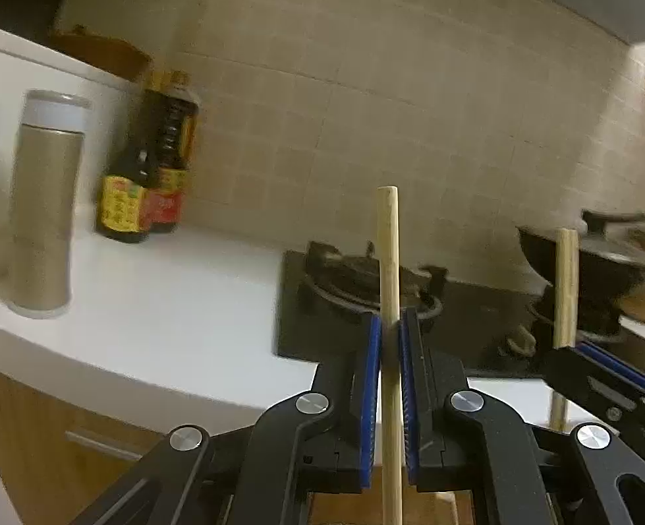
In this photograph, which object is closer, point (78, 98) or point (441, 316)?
point (78, 98)

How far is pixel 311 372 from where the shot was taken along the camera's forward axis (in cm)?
37.7

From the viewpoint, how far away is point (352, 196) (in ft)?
2.838

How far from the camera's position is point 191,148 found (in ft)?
2.440

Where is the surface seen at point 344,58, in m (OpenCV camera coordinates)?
(0.036, -0.433, 0.788)

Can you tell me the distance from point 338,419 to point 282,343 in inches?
13.35

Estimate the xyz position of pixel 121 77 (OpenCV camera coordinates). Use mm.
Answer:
(-395, -329, 641)

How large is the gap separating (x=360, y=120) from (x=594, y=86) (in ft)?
2.163

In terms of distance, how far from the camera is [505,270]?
933 mm

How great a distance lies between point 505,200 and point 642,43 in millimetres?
660

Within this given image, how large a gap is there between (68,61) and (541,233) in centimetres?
81.2

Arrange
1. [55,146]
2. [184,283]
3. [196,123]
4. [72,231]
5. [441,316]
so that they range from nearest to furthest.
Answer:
[55,146]
[72,231]
[184,283]
[441,316]
[196,123]

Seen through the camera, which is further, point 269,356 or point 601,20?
point 601,20

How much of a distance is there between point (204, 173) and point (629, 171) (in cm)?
112.9

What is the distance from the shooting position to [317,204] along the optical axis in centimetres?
86.5

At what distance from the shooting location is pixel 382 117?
82.6 cm

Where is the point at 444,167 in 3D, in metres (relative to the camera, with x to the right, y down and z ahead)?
(0.271, -0.212, 0.862)

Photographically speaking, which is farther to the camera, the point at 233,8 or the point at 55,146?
the point at 233,8

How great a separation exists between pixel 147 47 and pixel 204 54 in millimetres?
134

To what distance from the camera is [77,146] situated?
31.3cm

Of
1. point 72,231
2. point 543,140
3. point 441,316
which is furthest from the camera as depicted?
point 543,140

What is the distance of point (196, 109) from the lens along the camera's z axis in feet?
2.342

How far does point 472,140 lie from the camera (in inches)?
33.44
